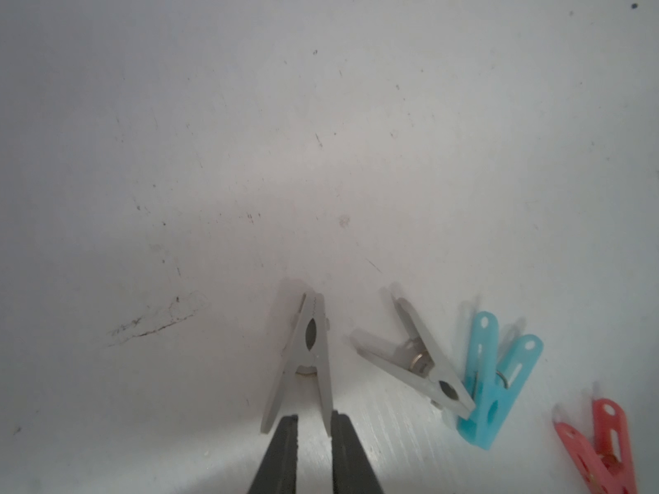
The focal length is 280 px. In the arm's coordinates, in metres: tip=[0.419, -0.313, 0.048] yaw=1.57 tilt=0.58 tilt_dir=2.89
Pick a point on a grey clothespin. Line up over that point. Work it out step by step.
Grey clothespin: at (306, 355)
Going straight down, the gripper lands at: (290, 392)
Offset right in the image: about 0.007 m
Offset up in the image: about 0.015 m
Image right, in the arm's axes = (cos(yaw), sin(yaw)) = (cos(1.57), sin(1.57)) = (0.001, 1.000)
Image up, in the arm's axes = (-sin(yaw), cos(yaw)) = (-1.000, 0.001)
Move = offset right * image right + offset up * image up = 0.007 * (0.001, 1.000) + 0.015 * (-1.000, 0.001) = (-0.015, 0.007) m
Goal = tip + move = (0.419, -0.313) + (-0.015, 0.007) = (0.404, -0.306) m
Distance to move = sqrt((-0.015)^2 + 0.007^2) = 0.017 m
Lined up before moving (within 0.02 m)? 0.017 < 0.02, so yes
